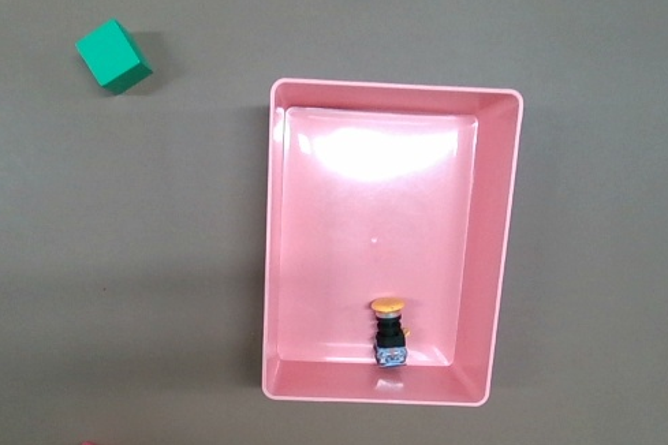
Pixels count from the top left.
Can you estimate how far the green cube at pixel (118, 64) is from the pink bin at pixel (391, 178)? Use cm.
About 31.6 cm
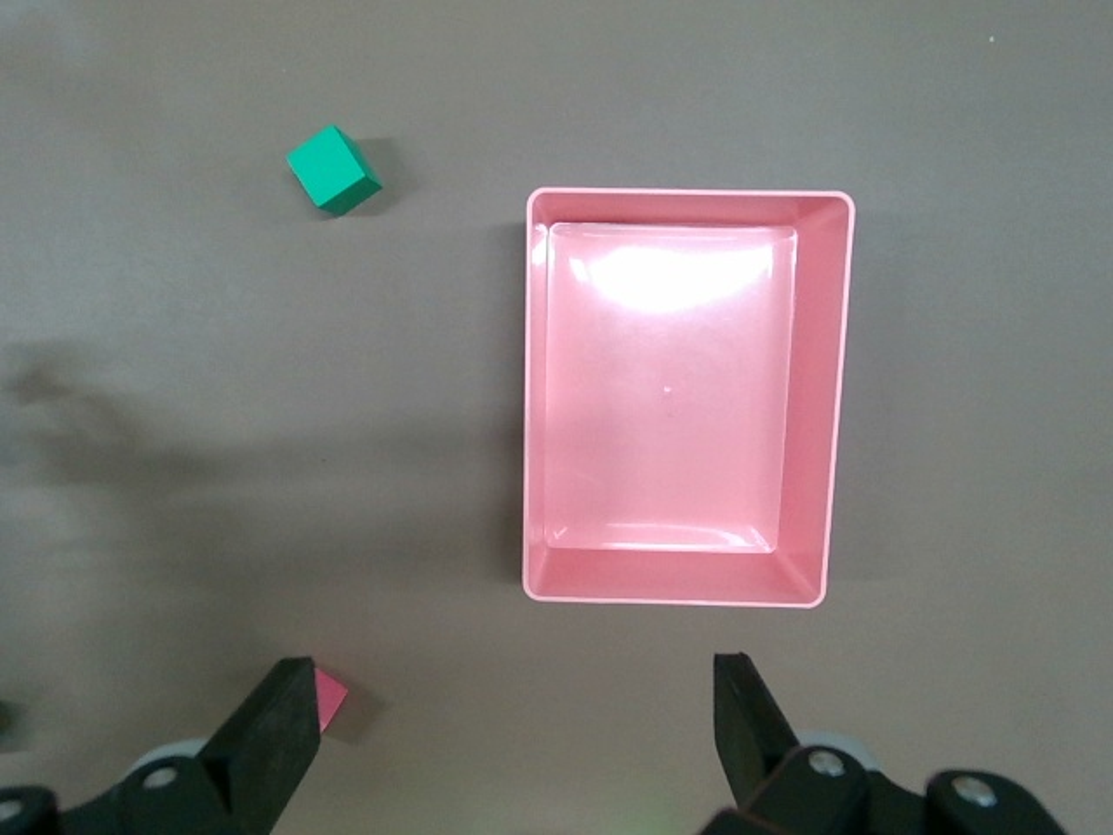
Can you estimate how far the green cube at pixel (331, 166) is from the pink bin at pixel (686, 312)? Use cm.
About 32.4 cm
